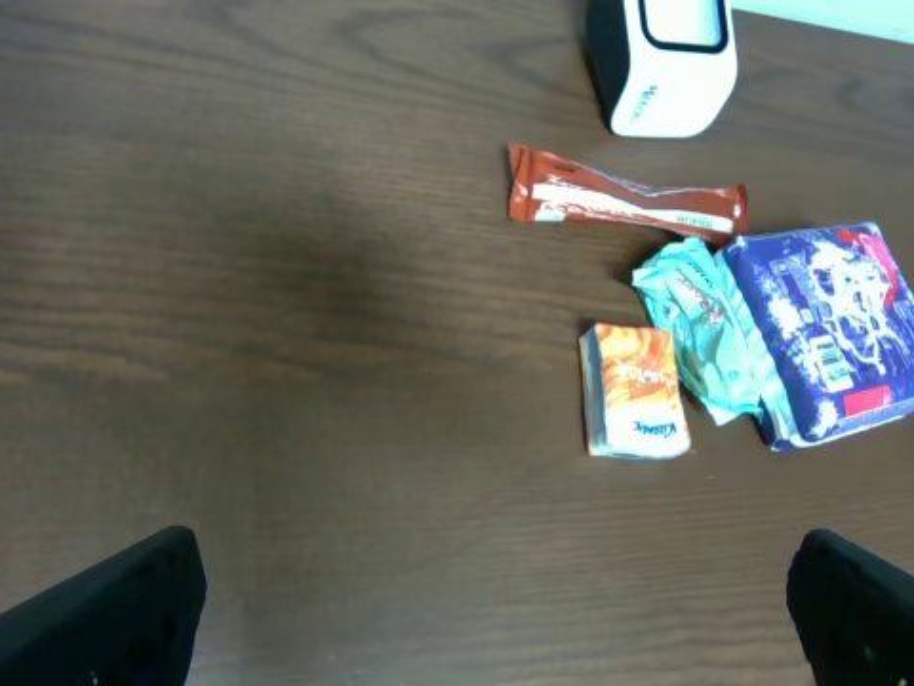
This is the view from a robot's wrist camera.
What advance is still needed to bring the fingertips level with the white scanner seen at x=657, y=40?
15.1 in
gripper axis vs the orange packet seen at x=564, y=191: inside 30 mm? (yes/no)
no
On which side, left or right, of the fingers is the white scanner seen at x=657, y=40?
right
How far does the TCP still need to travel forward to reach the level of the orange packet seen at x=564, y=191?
12.8 in
